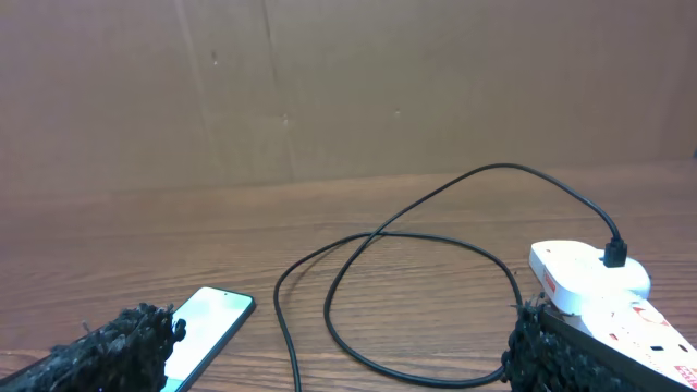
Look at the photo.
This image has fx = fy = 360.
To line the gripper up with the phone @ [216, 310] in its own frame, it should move 13.3 cm left and 18.6 cm down.
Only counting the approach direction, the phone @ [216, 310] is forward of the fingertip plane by 20.5 cm.
